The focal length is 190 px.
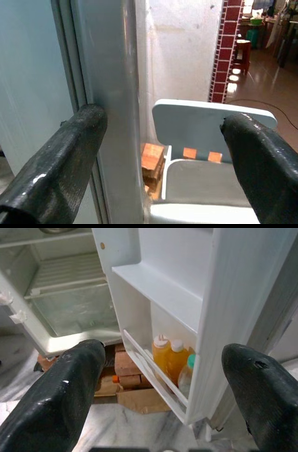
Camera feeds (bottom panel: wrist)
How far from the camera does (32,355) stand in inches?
44.26

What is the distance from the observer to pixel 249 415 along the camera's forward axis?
78 millimetres

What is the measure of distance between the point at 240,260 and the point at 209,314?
6.6 centimetres

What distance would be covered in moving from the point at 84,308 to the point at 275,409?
2.583 feet

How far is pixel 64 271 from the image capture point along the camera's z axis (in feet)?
2.461

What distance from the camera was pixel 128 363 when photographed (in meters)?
0.801

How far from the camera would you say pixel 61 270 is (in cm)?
75.8

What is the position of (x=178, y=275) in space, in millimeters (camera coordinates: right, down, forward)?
(55, -120, 354)

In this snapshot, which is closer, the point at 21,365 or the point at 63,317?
the point at 63,317

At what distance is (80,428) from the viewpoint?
0.075 metres

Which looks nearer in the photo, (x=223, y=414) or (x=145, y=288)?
(x=145, y=288)

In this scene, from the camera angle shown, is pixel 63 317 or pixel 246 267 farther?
pixel 63 317

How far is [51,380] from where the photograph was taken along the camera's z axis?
0.062 metres

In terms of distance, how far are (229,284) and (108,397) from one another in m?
0.819

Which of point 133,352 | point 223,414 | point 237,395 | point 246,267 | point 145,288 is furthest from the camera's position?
point 133,352

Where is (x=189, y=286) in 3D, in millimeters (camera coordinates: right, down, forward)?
(71, -96, 342)

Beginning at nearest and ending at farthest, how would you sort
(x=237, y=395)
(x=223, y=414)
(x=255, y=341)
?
1. (x=237, y=395)
2. (x=255, y=341)
3. (x=223, y=414)

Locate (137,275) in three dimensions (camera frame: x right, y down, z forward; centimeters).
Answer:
(-2.8, -14.5, 42.7)

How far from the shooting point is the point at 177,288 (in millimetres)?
366

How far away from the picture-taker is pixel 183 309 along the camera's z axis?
328 millimetres

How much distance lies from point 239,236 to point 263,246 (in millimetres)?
34

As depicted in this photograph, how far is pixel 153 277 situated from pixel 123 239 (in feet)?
0.370

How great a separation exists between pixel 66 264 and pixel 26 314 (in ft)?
0.867
